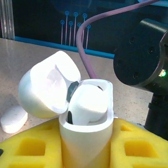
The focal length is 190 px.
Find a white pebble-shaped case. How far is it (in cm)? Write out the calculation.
Pixel: (13, 118)
Endpoints: (5, 112), (21, 127)
Span in pixels = √((21 - 5)² + (127 - 112)²) = 22 px
Real span ≈ 4.3 cm
Distance = focal length × real span / span in pixels = 190 × 4.3 / 22 = 37.1 cm
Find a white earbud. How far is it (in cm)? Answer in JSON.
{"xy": [89, 104], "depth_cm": 7.1}
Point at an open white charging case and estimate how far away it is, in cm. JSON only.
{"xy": [84, 144], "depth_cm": 6.5}
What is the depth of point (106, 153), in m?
0.071
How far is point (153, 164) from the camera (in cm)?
5.5
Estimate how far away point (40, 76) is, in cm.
7.1
